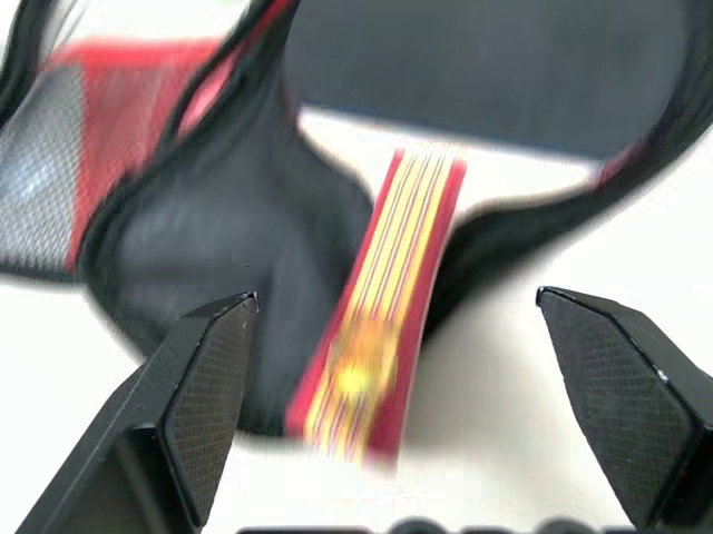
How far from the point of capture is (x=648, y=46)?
0.174 meters

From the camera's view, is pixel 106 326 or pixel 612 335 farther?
pixel 106 326

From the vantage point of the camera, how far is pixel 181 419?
0.209ft

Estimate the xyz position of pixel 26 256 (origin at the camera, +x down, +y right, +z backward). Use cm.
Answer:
(-0.4, -14.0, -18.6)

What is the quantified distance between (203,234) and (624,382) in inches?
5.70

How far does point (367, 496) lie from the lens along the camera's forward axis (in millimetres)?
134

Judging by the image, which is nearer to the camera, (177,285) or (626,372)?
(626,372)

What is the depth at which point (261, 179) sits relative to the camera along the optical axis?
6.77 inches

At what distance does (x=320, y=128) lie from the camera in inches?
7.00

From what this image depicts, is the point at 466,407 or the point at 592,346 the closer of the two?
the point at 592,346

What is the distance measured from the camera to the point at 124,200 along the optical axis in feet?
0.600

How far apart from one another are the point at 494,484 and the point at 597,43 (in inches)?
6.89

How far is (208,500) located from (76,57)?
239 mm

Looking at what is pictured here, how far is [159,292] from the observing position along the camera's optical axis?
0.543 feet

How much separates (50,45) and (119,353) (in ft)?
0.592

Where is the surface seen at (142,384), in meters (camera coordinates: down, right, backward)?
(0.018, -0.031, -0.065)

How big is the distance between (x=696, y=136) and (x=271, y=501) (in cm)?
19.8

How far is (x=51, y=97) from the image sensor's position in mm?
214

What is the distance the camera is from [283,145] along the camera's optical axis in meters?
0.176

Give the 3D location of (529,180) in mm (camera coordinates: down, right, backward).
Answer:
(-31, 67, -162)

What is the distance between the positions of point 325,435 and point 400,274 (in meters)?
0.057
